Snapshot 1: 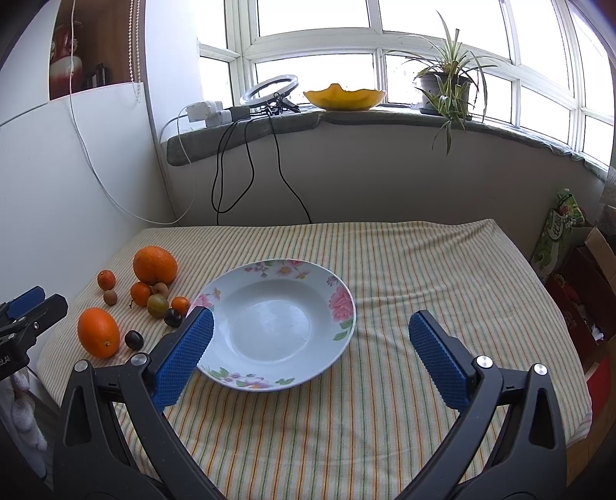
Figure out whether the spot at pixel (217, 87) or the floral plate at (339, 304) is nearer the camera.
the floral plate at (339, 304)

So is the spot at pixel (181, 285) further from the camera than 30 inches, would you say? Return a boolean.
false

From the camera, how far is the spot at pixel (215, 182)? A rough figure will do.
21 inches

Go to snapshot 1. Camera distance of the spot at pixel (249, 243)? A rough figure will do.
16 inches

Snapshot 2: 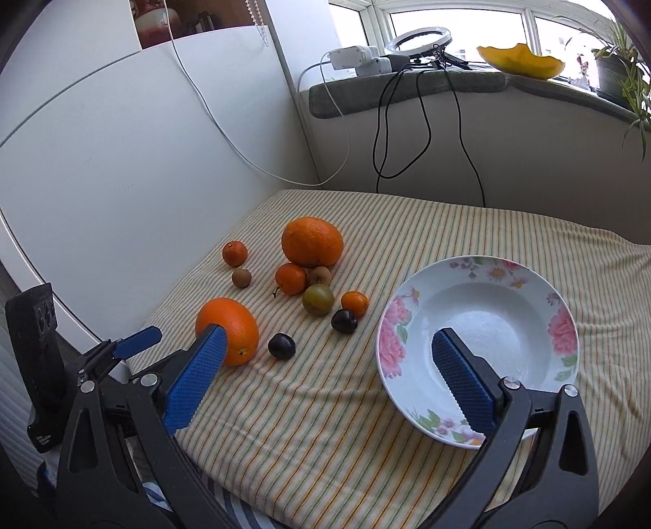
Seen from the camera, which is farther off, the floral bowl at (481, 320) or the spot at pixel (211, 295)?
the spot at pixel (211, 295)

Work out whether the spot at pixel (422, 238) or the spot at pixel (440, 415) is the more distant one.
the spot at pixel (422, 238)

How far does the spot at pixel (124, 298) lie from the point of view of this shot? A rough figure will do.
12 inches

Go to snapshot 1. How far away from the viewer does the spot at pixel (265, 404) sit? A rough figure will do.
7 inches

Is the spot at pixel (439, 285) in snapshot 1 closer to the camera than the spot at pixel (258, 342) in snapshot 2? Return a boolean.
false

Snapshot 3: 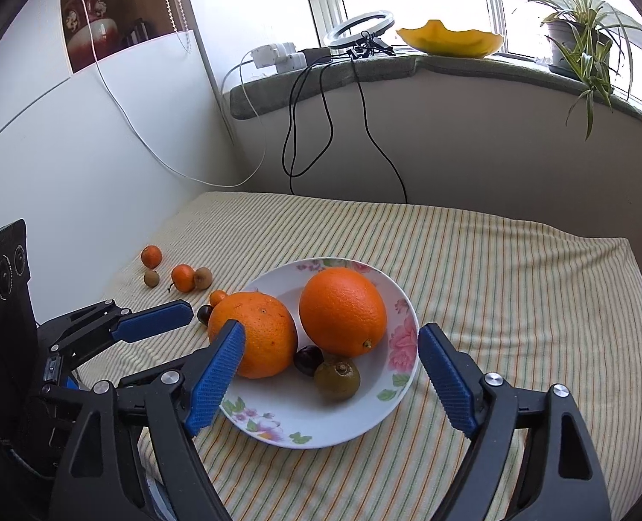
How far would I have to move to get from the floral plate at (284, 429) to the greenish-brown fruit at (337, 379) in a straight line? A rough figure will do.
2 inches

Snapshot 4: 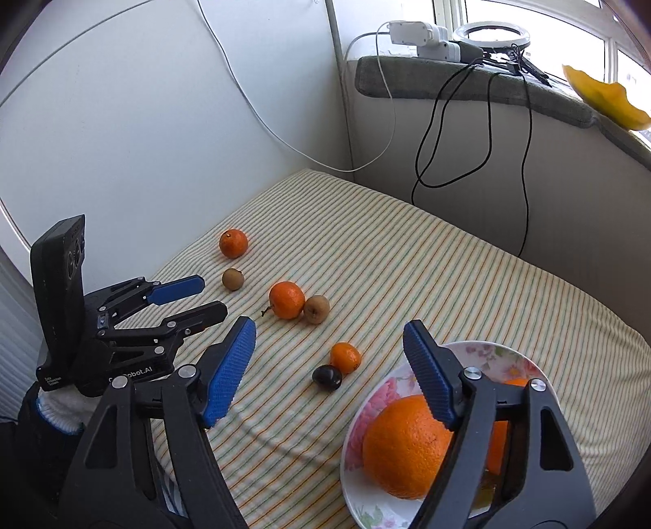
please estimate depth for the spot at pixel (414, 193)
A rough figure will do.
17 inches

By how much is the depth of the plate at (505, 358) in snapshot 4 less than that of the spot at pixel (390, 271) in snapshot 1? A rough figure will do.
6 inches

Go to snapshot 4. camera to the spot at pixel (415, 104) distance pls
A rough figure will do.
14 inches

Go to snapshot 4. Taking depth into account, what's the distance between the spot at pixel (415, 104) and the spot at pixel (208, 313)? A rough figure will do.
17 inches

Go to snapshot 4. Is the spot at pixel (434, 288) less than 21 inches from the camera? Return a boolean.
true

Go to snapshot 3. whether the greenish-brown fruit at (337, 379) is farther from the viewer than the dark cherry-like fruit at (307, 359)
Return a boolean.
false

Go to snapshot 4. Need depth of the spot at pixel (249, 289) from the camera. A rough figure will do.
11 inches

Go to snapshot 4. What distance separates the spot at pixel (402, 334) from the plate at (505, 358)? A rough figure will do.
4 inches

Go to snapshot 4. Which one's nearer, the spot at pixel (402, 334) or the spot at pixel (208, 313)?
the spot at pixel (208, 313)

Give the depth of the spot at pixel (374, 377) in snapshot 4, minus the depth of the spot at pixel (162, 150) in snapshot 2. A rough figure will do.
-5 inches

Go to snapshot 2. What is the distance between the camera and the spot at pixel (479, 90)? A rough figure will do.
12 inches

